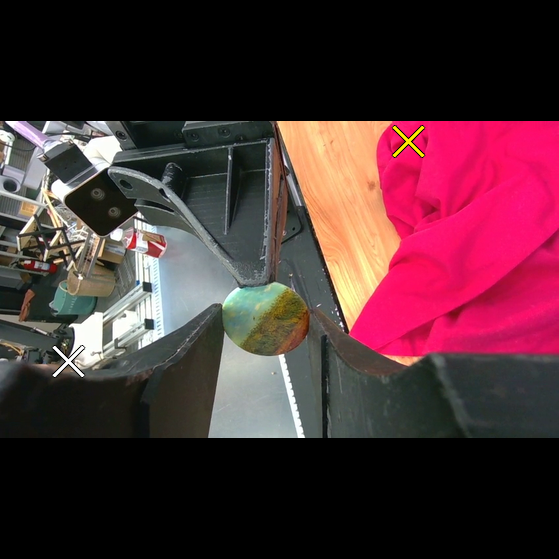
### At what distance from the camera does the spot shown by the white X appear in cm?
83.7

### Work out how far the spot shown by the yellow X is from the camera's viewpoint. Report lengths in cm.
39.9

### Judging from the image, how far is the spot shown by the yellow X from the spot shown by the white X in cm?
102.3

